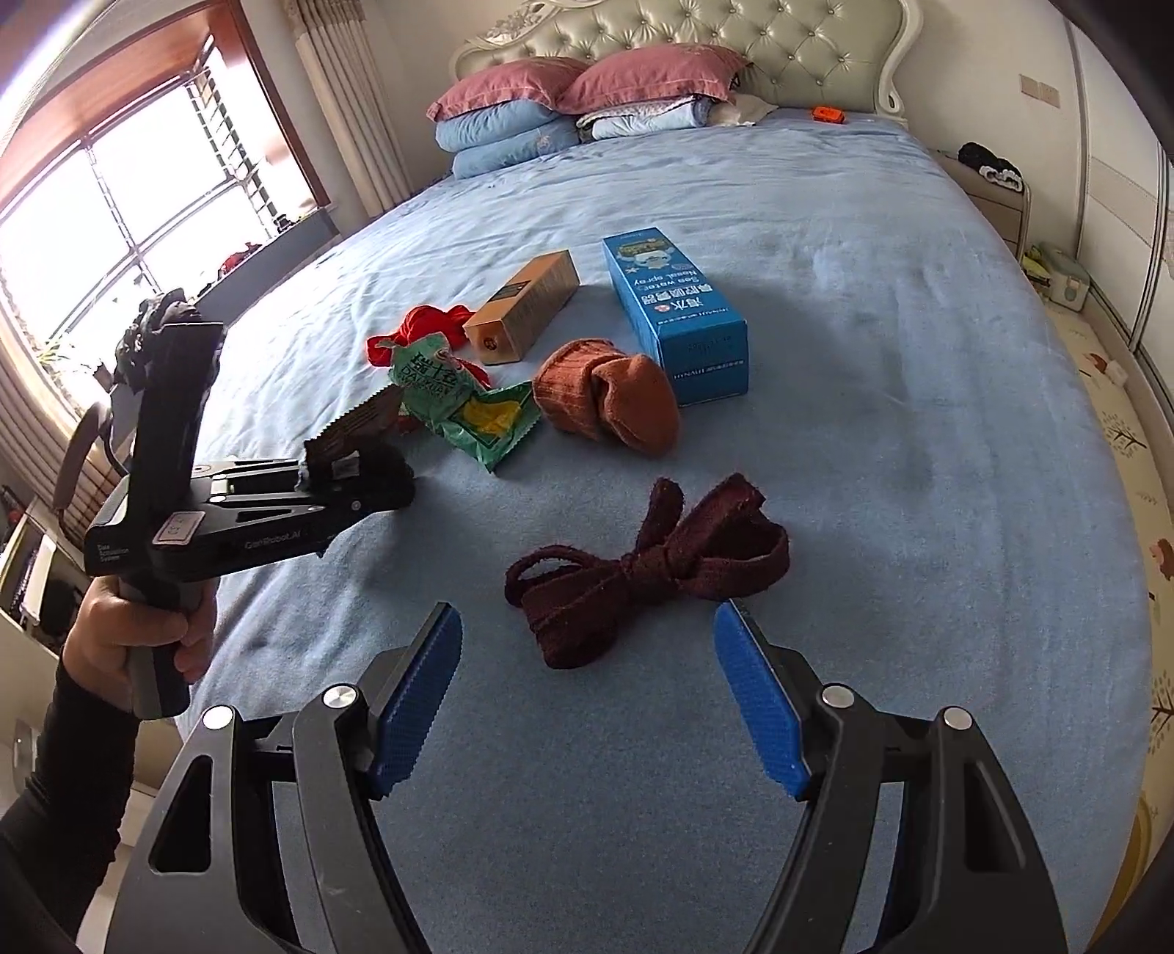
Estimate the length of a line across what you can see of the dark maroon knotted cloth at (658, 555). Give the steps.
Actual size ~ 9.2 cm
Edge pixels: (524, 612), (761, 513)
Size in pixels = sqrt((761 - 524)**2 + (612 - 513)**2) = 257 px
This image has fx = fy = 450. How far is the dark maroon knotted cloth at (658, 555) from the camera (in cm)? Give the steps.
Distance = focal length * actual size / size in pixels = 450 * 9.2 / 257 = 16.1 cm
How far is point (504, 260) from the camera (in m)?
0.49
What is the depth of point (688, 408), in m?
0.23
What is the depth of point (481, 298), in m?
0.42
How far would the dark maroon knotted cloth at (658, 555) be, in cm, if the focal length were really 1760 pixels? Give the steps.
Distance = focal length * actual size / size in pixels = 1760 * 9.2 / 257 = 63.0 cm
